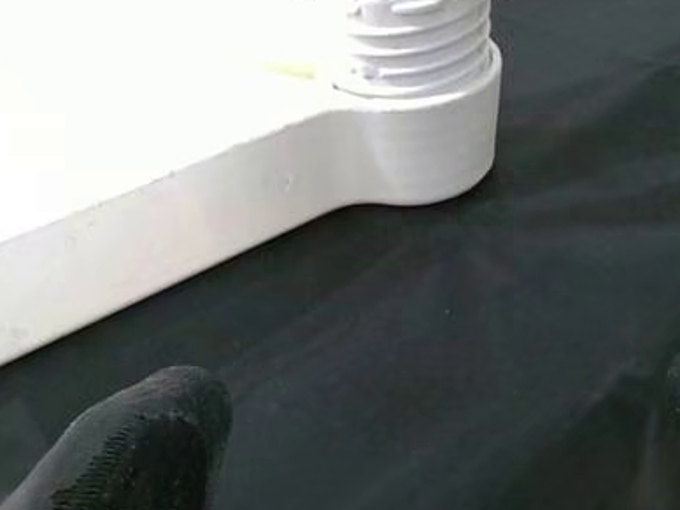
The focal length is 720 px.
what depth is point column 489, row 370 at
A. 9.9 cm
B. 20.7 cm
B
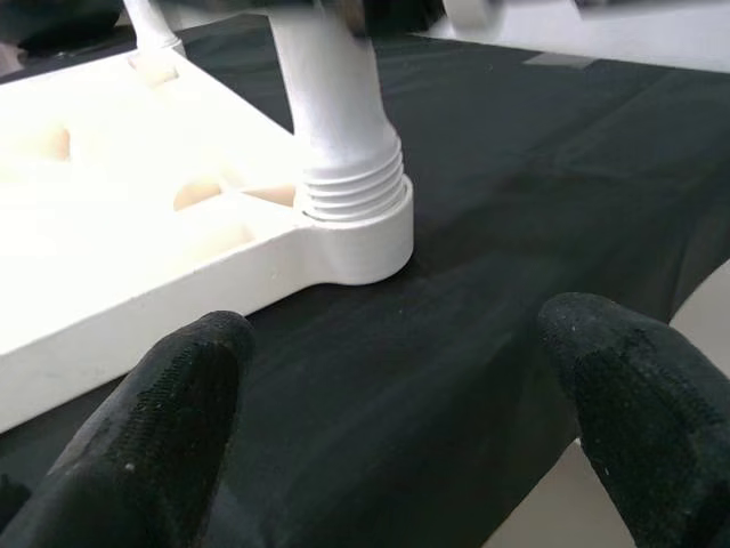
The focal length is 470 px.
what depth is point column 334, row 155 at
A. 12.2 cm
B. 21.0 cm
B
